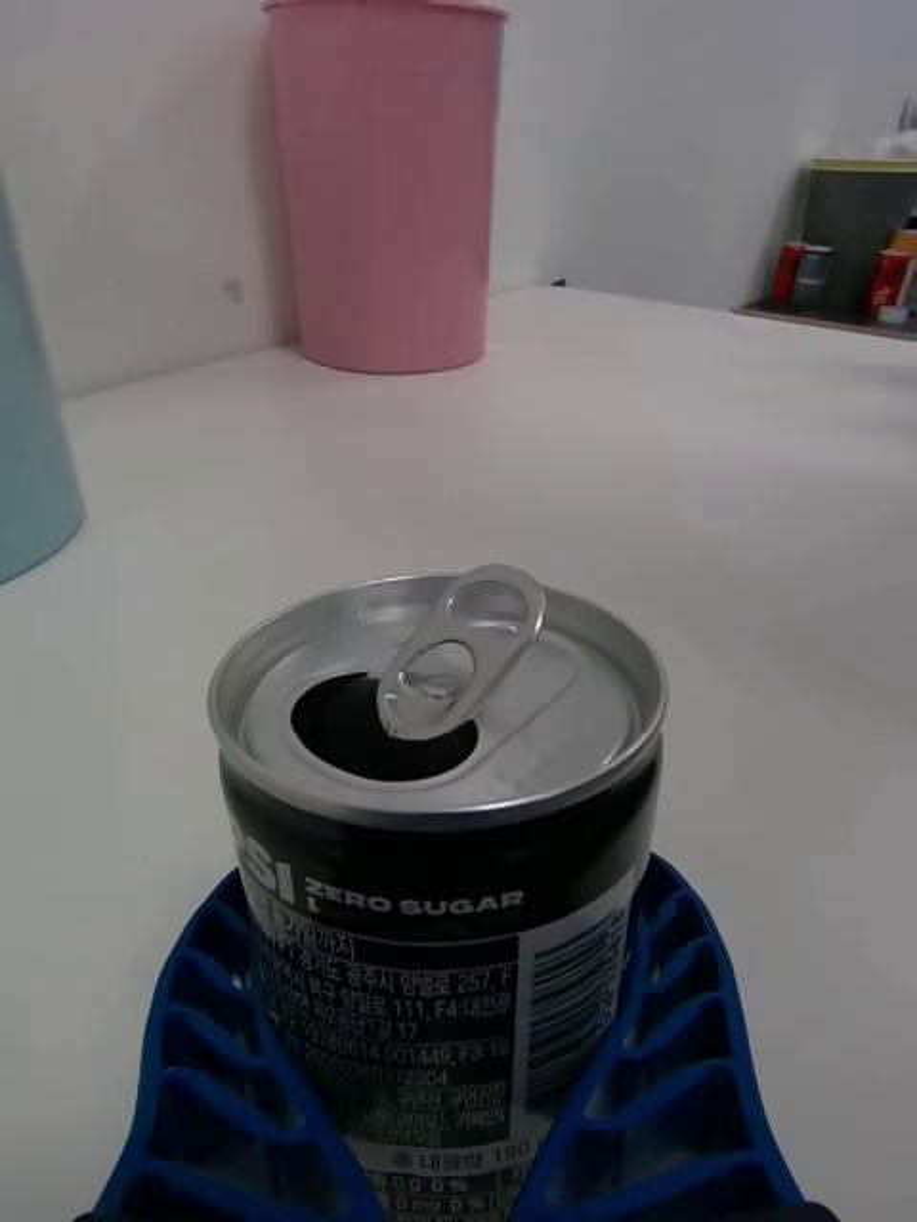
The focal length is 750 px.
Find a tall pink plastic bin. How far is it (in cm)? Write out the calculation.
Pixel: (390, 180)
Edges: (279, 187), (491, 187)
Size in pixels = 491 − 279 = 212 px
Real size ≈ 15.4 cm
Depth = focal length × real size ÷ size in pixels = 750 × 15.4 ÷ 212 = 54.5 cm
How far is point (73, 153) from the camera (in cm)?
46.0
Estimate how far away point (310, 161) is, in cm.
50.6
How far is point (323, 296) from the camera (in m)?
0.553
